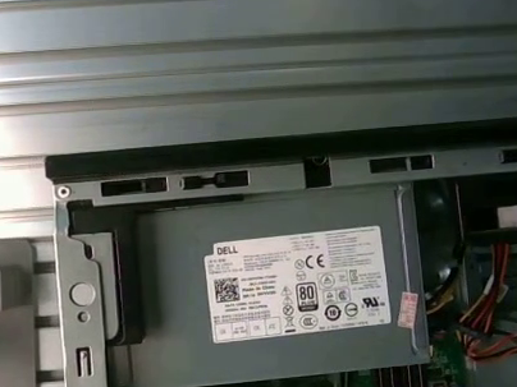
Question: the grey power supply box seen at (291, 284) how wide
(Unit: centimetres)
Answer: 7.9 centimetres

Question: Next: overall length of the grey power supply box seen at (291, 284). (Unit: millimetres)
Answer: 120 millimetres

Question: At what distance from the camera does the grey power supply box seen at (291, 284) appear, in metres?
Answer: 0.218 metres

